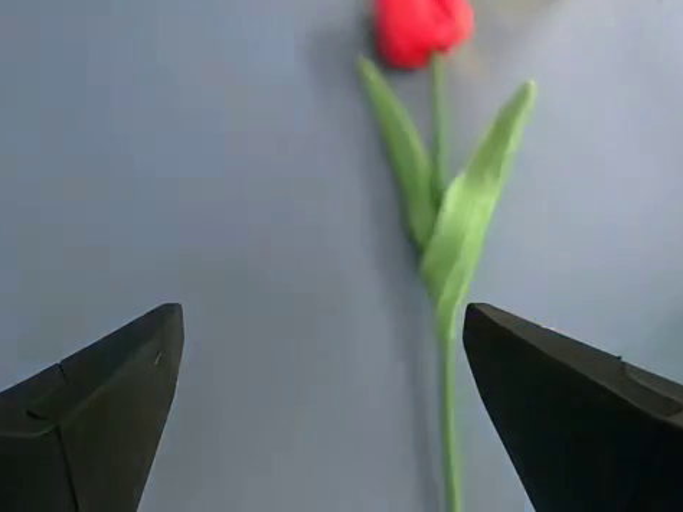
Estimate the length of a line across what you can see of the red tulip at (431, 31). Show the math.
Actual size ≈ 3.8 cm
Opposite edges: (376, 31), (471, 31)
Apparent size = 471 - 376 = 95 px
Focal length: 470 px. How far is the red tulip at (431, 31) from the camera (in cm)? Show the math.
Distance = focal length × actual size / apparent size = 470 × 3.8 / 95 = 18.8 cm
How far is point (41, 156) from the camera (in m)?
0.16
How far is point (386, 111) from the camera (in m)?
0.20
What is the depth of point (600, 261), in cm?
21.4
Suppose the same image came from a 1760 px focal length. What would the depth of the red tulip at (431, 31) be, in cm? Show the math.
Distance = focal length × actual size / apparent size = 1760 × 3.8 / 95 = 70.4 cm
